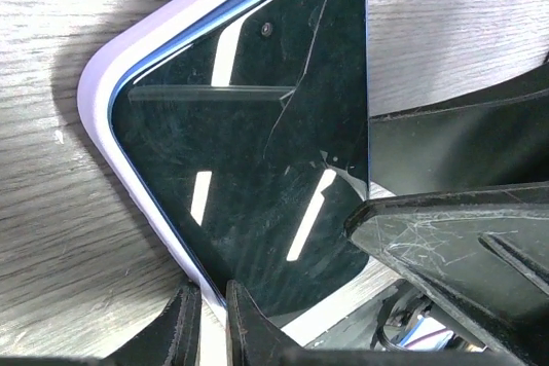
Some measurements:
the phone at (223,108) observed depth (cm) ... 11
